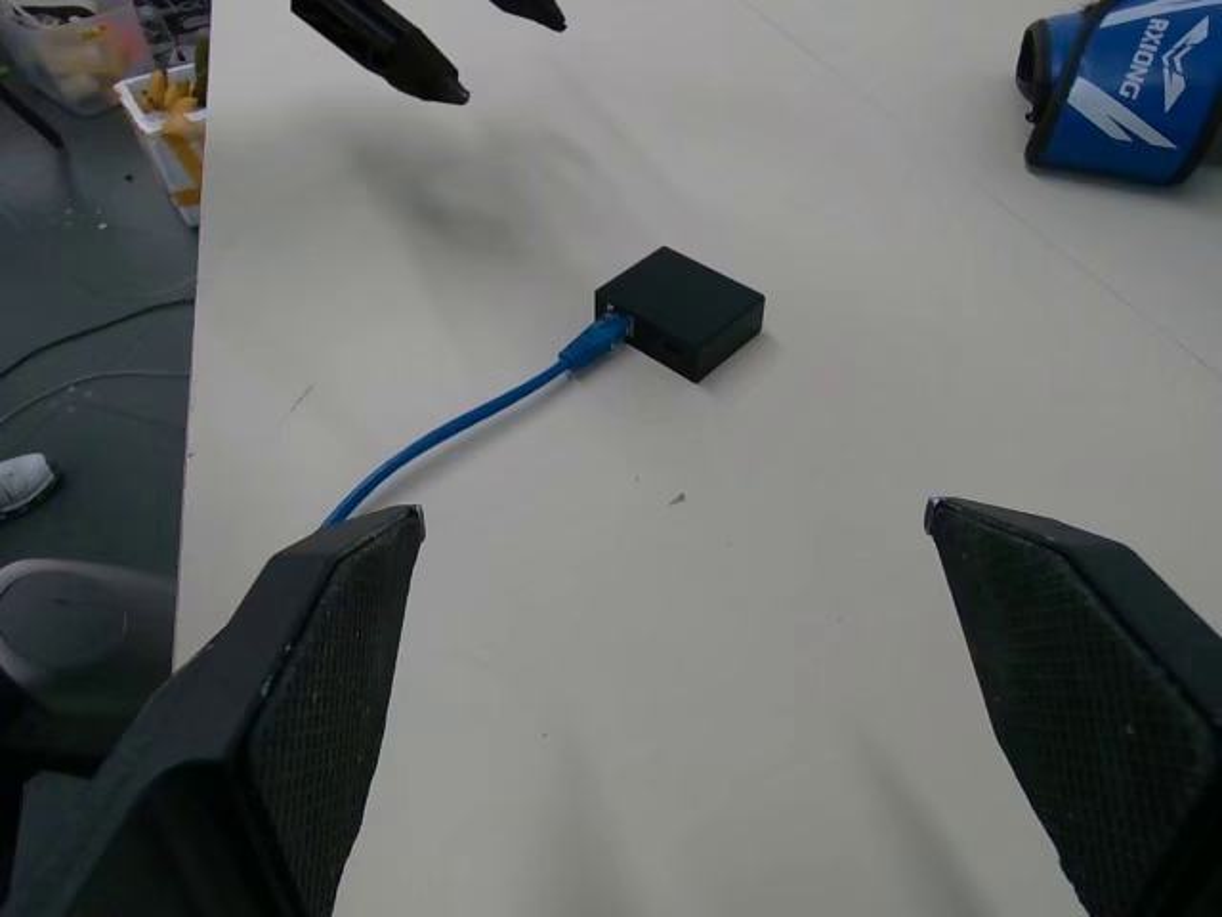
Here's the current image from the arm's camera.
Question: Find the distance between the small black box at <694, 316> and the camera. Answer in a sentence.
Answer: From the viewpoint of this photo, the small black box at <694, 316> is 29.2 cm away.

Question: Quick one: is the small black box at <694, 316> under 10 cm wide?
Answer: yes

